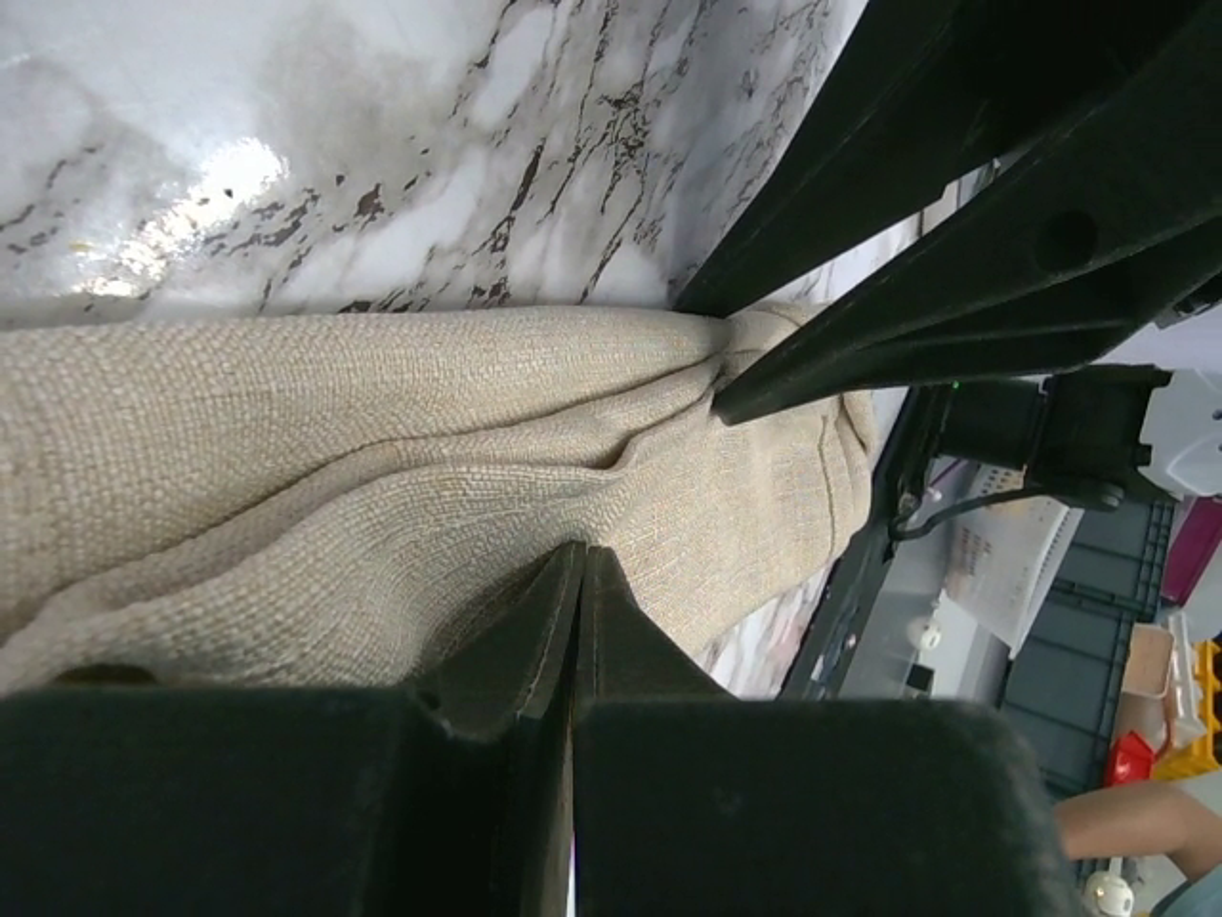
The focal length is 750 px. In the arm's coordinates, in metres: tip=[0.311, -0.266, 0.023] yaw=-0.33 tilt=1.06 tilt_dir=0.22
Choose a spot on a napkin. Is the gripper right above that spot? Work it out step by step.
Napkin: at (380, 440)
Where the gripper would land: (548, 550)
Gap right in the picture ≈ -0.046 m
Gap up in the picture ≈ 0.041 m
Picture right, in the arm's axes = (cos(yaw), sin(yaw)) = (cos(-0.33), sin(-0.33)) = (0.946, -0.324)
Picture up, in the arm's axes = (-sin(yaw), cos(yaw)) = (0.324, 0.946)
Move = gap right * picture right + gap up * picture up = -0.046 * (0.946, -0.324) + 0.041 * (0.324, 0.946) = (-0.030, 0.054) m
Goal = tip + move = (0.311, -0.266) + (-0.030, 0.054) = (0.281, -0.212) m
Length of the move = sqrt((-0.030)^2 + 0.054^2) = 0.062 m
Lined up (within 0.02 m)? 0.062 >= 0.02, so no
